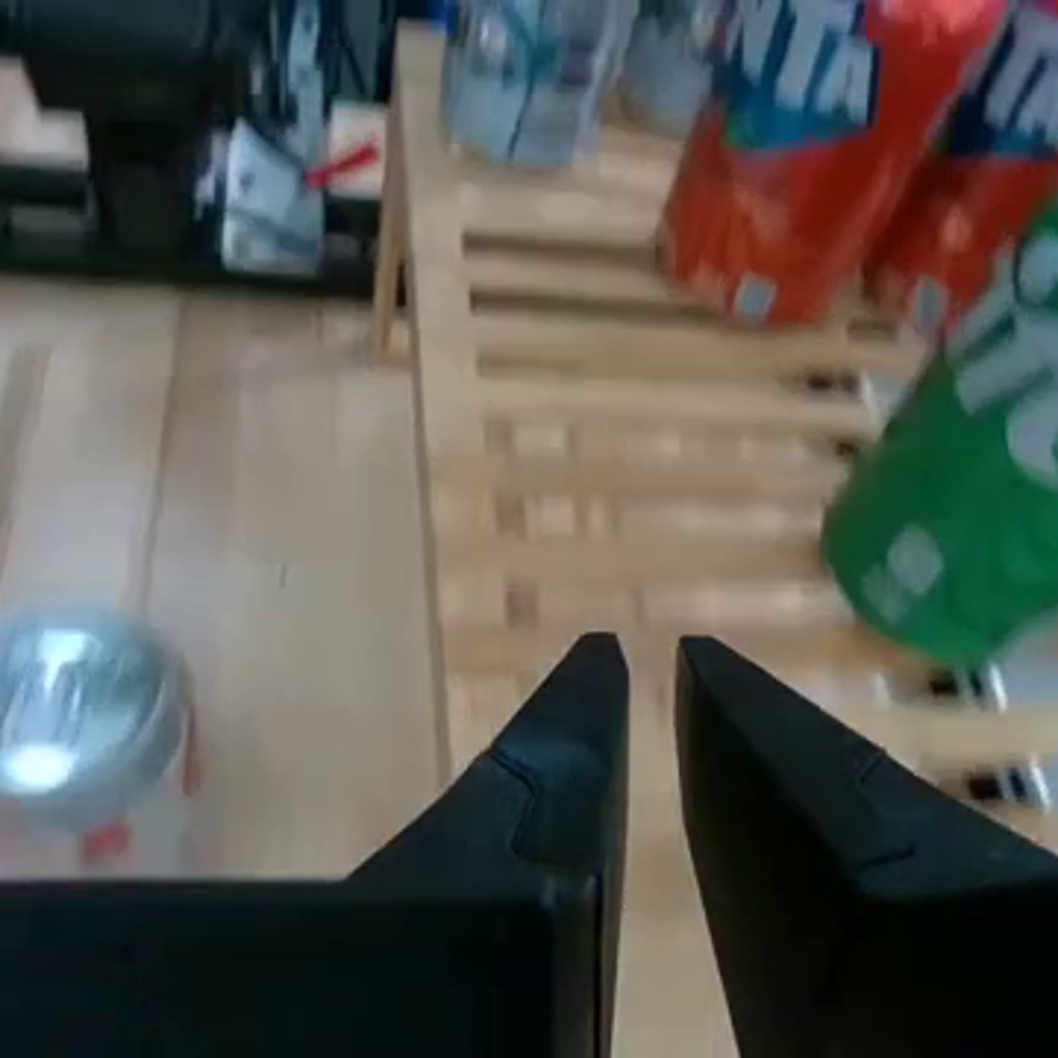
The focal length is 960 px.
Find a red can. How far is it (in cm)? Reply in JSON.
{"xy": [841, 72], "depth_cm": 23.5}
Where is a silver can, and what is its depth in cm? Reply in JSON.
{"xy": [66, 753], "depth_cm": 22.9}
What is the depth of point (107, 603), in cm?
38.0
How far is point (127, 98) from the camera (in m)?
0.399
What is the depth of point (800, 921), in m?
0.066
